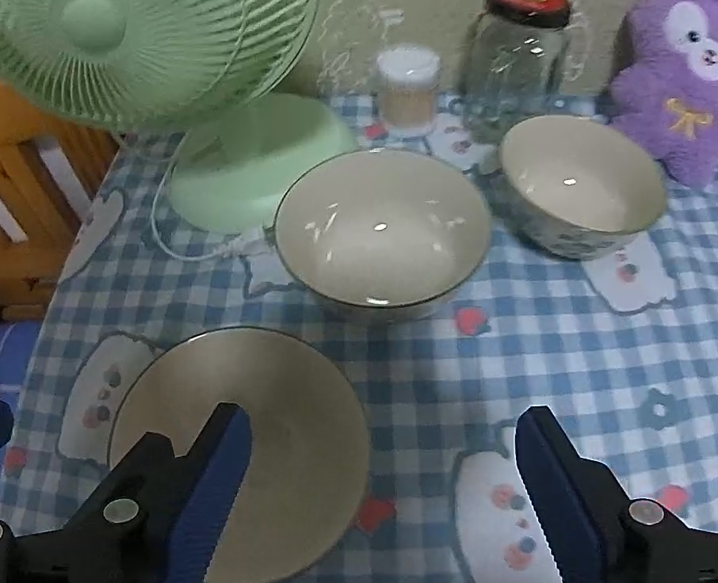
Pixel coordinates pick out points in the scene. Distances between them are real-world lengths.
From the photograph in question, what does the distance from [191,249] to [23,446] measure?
0.666 ft

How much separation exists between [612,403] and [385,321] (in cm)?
15.8

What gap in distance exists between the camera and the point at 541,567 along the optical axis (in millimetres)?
227

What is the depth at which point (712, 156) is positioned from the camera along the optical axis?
0.35 metres

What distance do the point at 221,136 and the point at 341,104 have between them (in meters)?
0.14

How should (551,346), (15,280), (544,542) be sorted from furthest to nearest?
(15,280)
(551,346)
(544,542)

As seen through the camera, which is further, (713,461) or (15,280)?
(15,280)

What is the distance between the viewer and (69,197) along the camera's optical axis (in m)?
0.57

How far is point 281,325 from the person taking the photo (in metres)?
0.33

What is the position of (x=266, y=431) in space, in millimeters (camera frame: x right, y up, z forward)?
(-49, -73, 245)

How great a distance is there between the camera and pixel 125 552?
65mm

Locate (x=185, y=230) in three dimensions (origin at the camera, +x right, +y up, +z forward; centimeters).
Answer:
(-14.2, 5.0, 38.2)

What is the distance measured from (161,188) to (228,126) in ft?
0.28

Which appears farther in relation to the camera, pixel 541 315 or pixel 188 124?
pixel 541 315

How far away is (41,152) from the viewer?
0.51 metres

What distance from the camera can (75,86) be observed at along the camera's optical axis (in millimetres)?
217

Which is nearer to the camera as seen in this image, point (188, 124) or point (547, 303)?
point (188, 124)

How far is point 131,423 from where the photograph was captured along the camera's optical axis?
0.711 ft

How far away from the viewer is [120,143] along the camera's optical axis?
46.2cm

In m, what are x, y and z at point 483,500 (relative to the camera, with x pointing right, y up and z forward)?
(0.070, -0.119, 0.253)

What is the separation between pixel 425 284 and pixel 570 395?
0.12m

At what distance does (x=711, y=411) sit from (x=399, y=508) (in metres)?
0.22

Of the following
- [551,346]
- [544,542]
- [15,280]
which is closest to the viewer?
[544,542]
